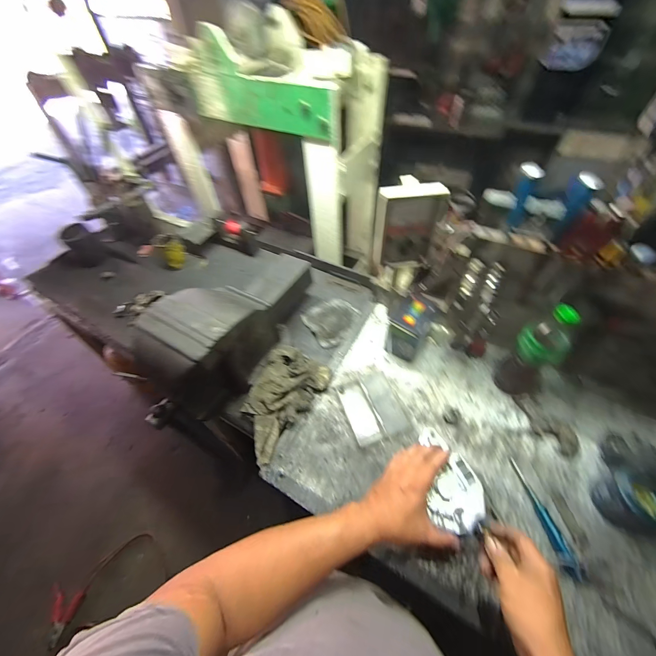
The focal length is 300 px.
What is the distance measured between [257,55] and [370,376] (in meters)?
1.075

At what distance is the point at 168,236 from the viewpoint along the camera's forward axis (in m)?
1.108

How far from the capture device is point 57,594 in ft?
3.708

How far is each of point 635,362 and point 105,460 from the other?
2180 millimetres

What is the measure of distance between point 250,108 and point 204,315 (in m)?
0.745

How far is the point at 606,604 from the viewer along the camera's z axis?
505 mm

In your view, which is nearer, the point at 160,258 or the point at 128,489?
the point at 160,258

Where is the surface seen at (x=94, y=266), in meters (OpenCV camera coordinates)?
(-1.031, -0.273, 1.315)

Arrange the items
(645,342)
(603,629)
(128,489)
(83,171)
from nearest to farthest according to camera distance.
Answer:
(603,629), (645,342), (83,171), (128,489)

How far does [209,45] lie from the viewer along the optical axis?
0.826m

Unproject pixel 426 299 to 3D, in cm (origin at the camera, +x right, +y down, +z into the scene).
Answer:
(26.0, -7.4, 78.5)

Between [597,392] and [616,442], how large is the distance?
14.4 centimetres

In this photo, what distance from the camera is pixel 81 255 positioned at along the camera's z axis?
126.4cm

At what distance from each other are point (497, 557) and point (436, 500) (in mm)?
100

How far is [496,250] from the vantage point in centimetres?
61.8

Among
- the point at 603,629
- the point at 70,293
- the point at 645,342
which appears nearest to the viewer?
the point at 603,629

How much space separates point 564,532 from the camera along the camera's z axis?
0.566 metres

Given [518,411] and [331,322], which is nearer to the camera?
[518,411]

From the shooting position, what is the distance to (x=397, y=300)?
841mm

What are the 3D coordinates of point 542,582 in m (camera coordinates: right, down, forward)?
(0.269, 0.318, 0.376)

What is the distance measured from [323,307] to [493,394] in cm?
55.1

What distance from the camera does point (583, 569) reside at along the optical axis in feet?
1.732

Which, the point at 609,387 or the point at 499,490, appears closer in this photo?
the point at 499,490
